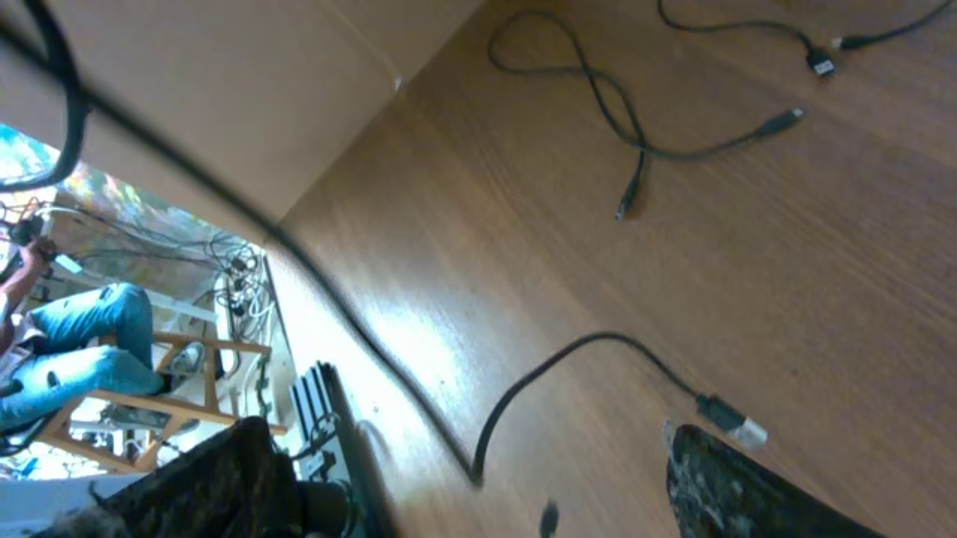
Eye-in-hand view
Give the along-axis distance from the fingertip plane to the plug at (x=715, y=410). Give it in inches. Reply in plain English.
The remaining forward travel before the fingers are even with the plug at (x=715, y=410) is 9.1 in.
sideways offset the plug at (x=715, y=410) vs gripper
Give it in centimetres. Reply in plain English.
With respect to the gripper tips, the lateral displacement of the plug at (x=715, y=410) is 19.0 cm to the right.
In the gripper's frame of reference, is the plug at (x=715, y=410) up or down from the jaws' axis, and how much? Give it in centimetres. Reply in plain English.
In the gripper's frame, the vertical correction needed to align with the plug at (x=715, y=410) is 19.1 cm down.
